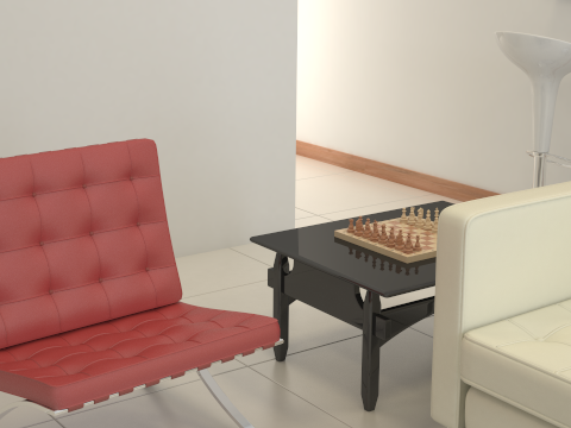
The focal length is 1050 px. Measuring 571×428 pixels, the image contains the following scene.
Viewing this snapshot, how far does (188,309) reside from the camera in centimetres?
315

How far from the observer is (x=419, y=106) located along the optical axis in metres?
5.96

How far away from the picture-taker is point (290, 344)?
12.4 ft

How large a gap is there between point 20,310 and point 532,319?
136 cm

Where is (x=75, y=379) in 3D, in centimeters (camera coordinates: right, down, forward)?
(-49, 39, 248)

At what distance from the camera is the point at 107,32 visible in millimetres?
4284

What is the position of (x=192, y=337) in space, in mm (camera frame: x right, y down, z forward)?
(-247, 323, 2805)

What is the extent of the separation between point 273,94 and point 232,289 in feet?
3.34

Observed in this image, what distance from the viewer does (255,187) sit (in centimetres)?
491

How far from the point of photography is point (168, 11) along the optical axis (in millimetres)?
4432

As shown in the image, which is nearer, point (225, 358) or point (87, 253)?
point (225, 358)

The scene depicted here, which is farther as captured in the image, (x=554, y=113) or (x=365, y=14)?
(x=365, y=14)

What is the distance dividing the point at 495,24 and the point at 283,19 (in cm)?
126

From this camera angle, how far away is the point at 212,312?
3066 mm

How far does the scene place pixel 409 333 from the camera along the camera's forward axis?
3895 mm

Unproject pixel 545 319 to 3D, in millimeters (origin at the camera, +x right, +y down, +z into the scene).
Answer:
(679, 273, 2802)

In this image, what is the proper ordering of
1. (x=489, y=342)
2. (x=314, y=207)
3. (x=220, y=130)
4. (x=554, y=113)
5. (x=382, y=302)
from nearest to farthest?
(x=489, y=342) → (x=382, y=302) → (x=220, y=130) → (x=554, y=113) → (x=314, y=207)

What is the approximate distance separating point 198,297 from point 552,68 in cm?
185

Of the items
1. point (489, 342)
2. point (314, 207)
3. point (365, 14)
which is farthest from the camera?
point (365, 14)

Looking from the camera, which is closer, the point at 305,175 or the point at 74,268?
the point at 74,268

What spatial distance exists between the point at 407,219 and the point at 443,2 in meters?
2.33

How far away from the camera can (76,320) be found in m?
2.97

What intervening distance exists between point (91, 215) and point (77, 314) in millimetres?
284
